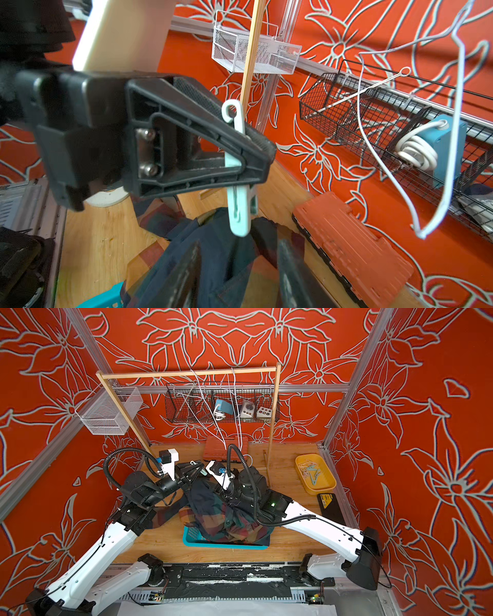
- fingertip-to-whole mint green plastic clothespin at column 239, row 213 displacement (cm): left: 0.2, then up: 1.0, then forward: 1.4
